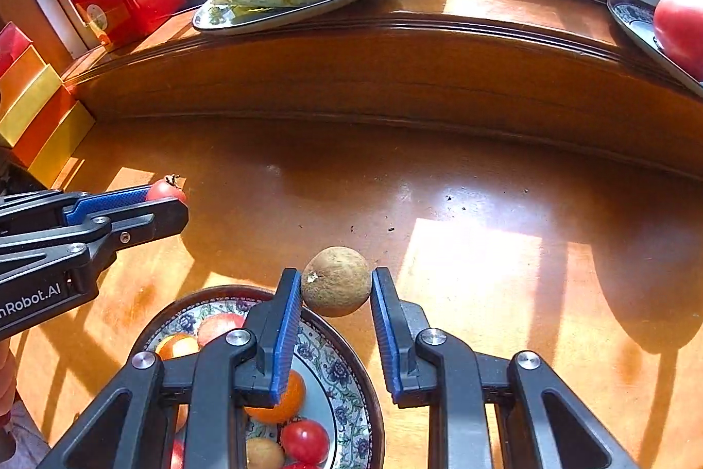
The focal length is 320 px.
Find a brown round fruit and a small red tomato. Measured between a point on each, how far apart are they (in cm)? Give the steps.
Brown round fruit: at (338, 276), depth ~ 10.8 cm
Small red tomato: at (304, 439), depth ~ 12.1 cm
Gap in the image plane ~ 9.3 cm
Depth gap = 12.1 - 10.8 = 1.3 cm
Distance = sqrt(gap in the image plane**2 + depth gap**2) = sqrt(9.3**2 + 1.3**2) = 9.4 cm
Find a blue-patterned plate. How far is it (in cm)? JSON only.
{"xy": [341, 399], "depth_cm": 14.4}
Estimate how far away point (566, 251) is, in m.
0.167
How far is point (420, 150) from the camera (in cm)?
23.9
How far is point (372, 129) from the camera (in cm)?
26.1
